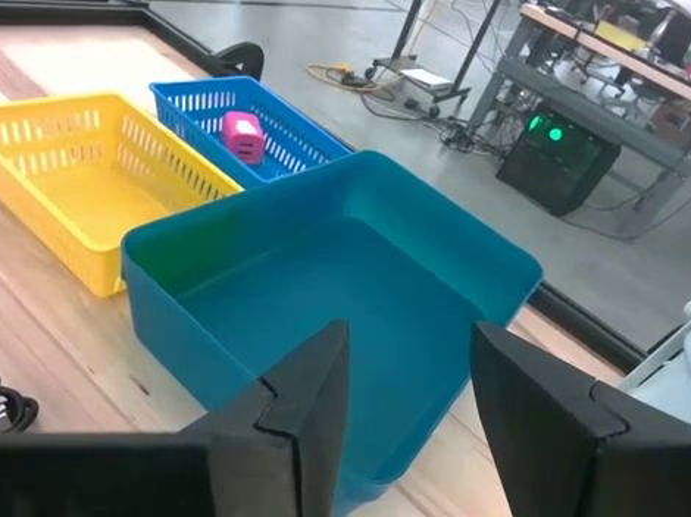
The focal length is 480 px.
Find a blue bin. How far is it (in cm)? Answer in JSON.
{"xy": [340, 244], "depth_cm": 42.2}
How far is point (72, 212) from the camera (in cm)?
33.9
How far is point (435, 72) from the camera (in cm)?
342.2
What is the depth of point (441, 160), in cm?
277.6
